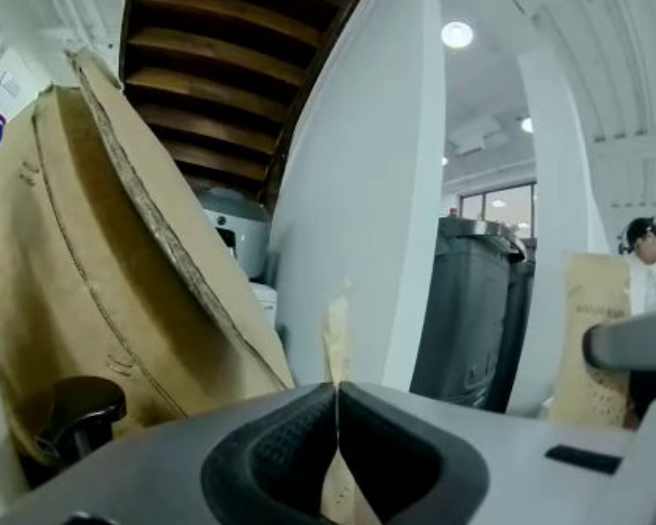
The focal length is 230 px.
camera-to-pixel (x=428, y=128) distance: 0.5m
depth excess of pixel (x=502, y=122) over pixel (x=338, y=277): 3.0m
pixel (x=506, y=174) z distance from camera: 4.5m
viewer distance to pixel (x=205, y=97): 1.3m
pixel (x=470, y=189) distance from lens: 5.3m
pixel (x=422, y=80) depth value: 0.5m
